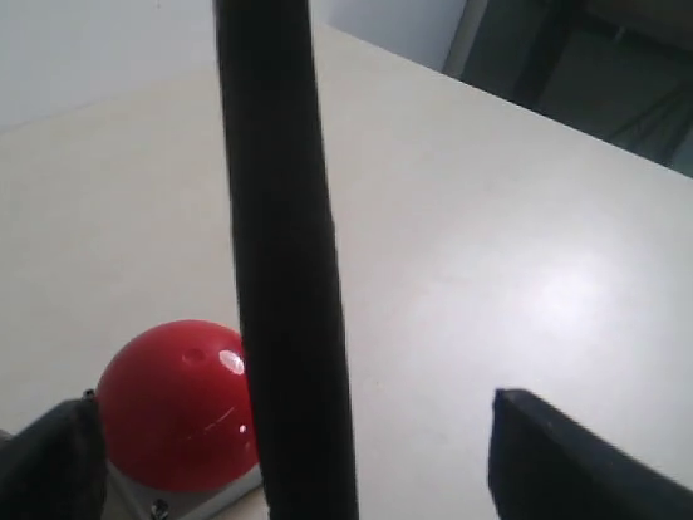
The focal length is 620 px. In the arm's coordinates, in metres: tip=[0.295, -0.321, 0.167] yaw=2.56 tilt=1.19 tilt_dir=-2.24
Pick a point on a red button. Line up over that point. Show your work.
Red button: at (172, 396)
Spot straight below the gripper: below the picture
Error right in the picture: about -0.025 m
Error up in the picture: about 0.098 m
Picture right, in the arm's axes = (cos(yaw), sin(yaw)) = (cos(2.56), sin(2.56)) = (-0.836, 0.549)
Picture up, in the arm's axes = (-sin(yaw), cos(yaw)) = (-0.549, -0.836)
Move = error right * picture right + error up * picture up = -0.025 * (-0.836, 0.549) + 0.098 * (-0.549, -0.836) = (-0.033, -0.096) m
Goal = tip + move = (0.295, -0.321) + (-0.033, -0.096) = (0.262, -0.417) m
Length of the move = sqrt((-0.033)^2 + (-0.096)^2) = 0.102 m
Lined up already (within 0.02 m)? 0.102 >= 0.02, so no
